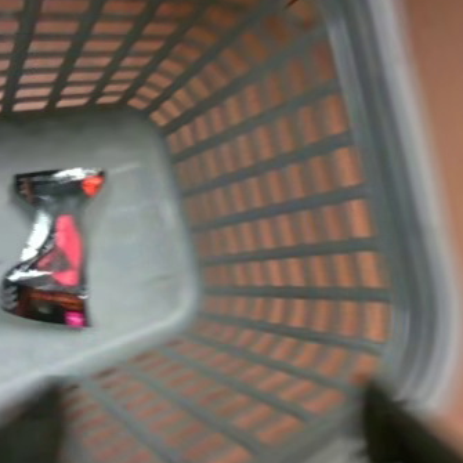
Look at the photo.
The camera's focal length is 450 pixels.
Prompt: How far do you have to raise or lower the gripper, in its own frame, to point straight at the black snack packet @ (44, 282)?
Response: Move the gripper 12.7 cm down.

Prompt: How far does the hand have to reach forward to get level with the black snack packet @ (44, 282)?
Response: Close to 25.3 cm.

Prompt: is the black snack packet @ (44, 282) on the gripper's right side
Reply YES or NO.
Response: NO

